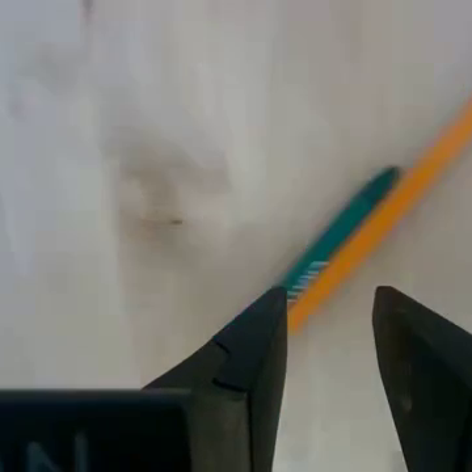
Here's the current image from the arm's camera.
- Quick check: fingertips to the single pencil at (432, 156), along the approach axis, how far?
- 4.2cm
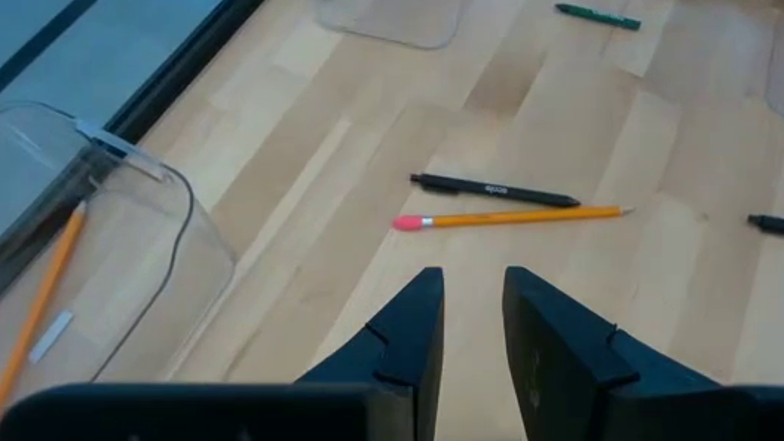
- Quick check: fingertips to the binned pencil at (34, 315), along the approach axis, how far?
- 21.6cm
